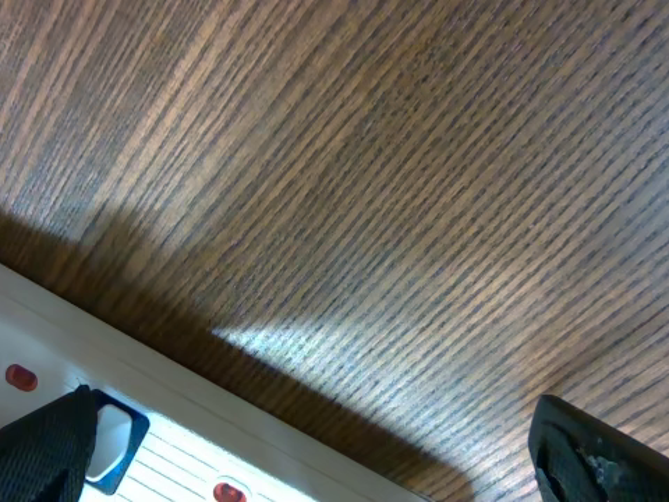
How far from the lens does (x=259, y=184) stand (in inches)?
3.91

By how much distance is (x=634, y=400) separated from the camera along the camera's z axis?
0.333ft

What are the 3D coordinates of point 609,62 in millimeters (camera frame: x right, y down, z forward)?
(49, -34, 82)

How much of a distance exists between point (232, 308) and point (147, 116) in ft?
0.159

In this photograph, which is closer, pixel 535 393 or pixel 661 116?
pixel 661 116

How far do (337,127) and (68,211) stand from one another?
7.0cm

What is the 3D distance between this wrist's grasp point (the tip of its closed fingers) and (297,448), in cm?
2.2

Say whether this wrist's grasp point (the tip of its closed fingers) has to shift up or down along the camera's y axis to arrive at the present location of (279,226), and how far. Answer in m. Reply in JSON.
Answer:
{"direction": "up", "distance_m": 0.040}

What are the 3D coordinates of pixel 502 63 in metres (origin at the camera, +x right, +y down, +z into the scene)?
(0.031, -0.035, 0.085)

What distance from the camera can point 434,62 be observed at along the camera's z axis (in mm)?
86

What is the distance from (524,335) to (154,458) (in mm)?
88

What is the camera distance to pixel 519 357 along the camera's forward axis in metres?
0.103

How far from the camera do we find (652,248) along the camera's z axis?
3.58 inches

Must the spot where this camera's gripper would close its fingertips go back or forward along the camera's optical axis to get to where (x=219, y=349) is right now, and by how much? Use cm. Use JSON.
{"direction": "forward", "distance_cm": 1.9}

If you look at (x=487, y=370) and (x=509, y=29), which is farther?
(x=487, y=370)

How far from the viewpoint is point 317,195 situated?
0.321 ft

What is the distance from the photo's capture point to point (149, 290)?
0.366ft

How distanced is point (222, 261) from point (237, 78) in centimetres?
4.1

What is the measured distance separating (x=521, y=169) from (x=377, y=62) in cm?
3.5

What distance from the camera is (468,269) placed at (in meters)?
0.098

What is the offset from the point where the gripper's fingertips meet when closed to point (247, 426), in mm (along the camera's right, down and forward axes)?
(-17, 8, 15)

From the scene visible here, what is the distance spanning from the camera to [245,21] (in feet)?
0.293

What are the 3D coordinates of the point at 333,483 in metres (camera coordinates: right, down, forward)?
(0.000, 0.055, 0.108)
